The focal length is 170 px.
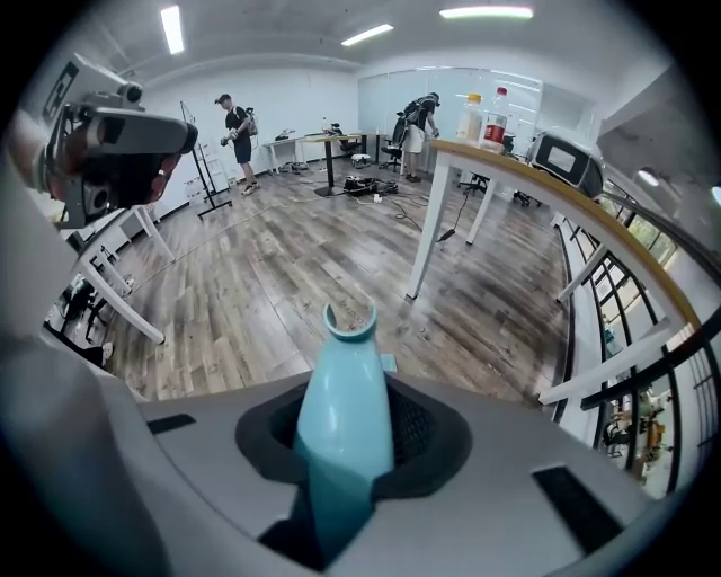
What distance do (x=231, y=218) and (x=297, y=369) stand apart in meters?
2.25

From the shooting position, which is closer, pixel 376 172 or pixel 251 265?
pixel 251 265

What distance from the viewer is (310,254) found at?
1.26 m

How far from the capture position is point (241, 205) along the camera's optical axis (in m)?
2.17

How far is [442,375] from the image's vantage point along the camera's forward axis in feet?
2.21

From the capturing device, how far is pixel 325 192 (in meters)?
2.20

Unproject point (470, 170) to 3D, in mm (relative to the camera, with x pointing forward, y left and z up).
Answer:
(401, -336, 351)

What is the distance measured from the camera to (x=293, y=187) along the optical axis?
8.270ft

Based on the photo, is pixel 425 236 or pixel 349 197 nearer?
pixel 425 236

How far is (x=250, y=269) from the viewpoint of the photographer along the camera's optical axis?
116.5 centimetres

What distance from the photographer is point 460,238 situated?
4.651ft

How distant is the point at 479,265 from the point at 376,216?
1.06 metres

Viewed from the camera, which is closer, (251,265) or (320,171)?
(251,265)

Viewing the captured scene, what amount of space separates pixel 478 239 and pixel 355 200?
146.7cm

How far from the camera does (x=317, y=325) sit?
2.830 ft

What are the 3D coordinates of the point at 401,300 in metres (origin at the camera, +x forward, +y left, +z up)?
(0.960, -0.247, -0.075)

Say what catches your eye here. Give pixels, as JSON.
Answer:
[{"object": "teal handle", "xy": [344, 396]}]

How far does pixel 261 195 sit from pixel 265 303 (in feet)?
7.84
